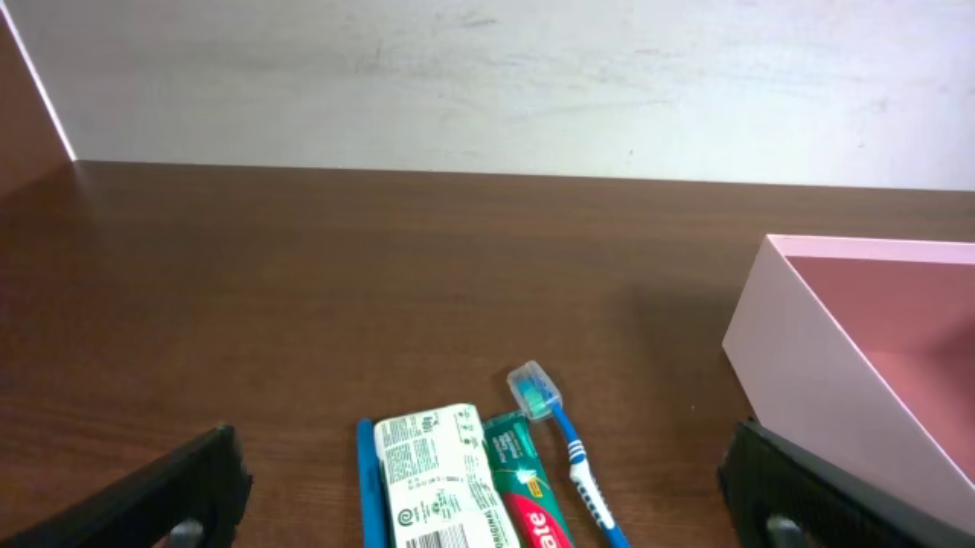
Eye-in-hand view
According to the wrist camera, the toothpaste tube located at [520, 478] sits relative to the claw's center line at 0.131 m down.
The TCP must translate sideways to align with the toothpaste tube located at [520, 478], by 0.016 m to the right.
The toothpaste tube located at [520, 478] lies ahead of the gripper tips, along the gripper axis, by 0.109 m.
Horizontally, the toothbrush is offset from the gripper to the right.
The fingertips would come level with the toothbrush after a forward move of 0.174 m.
